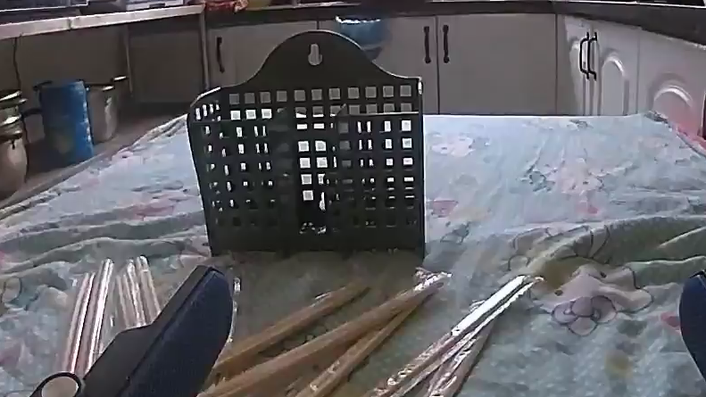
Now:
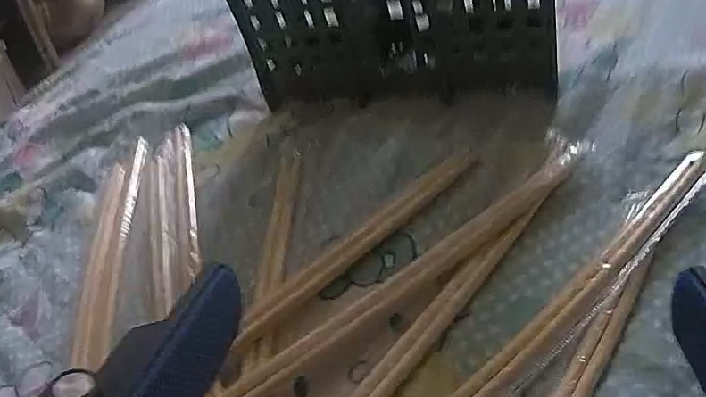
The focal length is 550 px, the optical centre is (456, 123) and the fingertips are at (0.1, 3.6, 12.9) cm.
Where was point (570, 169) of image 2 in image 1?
[435, 288]
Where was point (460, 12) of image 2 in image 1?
[360, 193]
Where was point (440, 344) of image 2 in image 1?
[348, 378]
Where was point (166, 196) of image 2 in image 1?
[134, 297]
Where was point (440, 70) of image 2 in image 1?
[342, 235]
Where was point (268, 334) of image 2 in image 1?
[225, 372]
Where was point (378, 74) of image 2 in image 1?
[298, 235]
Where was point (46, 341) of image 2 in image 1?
[28, 377]
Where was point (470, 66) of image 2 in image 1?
[364, 233]
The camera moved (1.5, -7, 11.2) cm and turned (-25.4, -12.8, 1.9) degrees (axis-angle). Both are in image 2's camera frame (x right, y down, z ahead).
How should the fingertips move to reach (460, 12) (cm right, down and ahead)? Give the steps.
Match in image 1: (360, 193)
Lens distortion: small
Without the rotation = (360, 193) rotated by (25.4, 12.8, -1.9) degrees = (483, -56)
Shift in y = -56 − 12 = -68 px
Pixels from centre = -56 − 123 = -179 px
Depth = (focal length × move down − pixels from centre × move ahead) ÷ shift = (550 × (-7) − (-179) × 11.2) ÷ (-68) = (-3850 − (-2004.8)) ÷ (-68) = -1845.2 ÷ (-68) = 27.1 cm
Right of the camera = (x − centre x) × depth ÷ focal length = (460 − 456) × 27.1 ÷ 550 = 0.2 cm
Down from the camera = (y − centre y) × depth ÷ focal length = (12 − 123) × 27.1 ÷ 550 = -5.5 cm
From the fingertips = (right, down, depth) − fingertips = (0.2, -5.5, 27.1) − (0.1, 3.6, 12.9) = (0.1, -9.1, 14.2) cm
Would closing now pinch that exact spot? no
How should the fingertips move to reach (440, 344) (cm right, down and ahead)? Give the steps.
Match in image 1: (348, 378)
Lens distortion: too large to triangulate
Estimated depth ≈ 18.2 cm
Right of the camera ≈ -0.5 cm
Down from the camera ≈ 7.8 cm
From the fingertips = (right, down, depth) − fingertips = (-0.5, 7.8, 18.2) − (0.1, 3.6, 12.9) = (-0.6, 4.2, 5.3) cm
Would closing now pinch that exact spot? no
